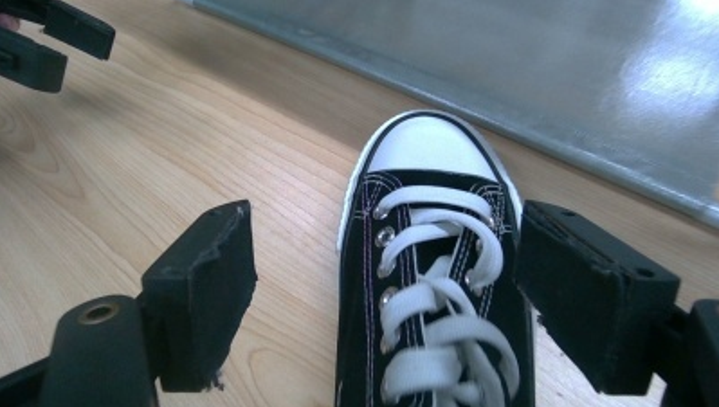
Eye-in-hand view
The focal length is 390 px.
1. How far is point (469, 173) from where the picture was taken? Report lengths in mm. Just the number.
180
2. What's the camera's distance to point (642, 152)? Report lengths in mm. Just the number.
230
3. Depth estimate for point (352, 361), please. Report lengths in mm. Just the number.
136
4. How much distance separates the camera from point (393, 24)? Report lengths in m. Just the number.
0.320
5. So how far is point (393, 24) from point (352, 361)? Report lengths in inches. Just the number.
10.8
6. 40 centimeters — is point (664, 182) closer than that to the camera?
yes
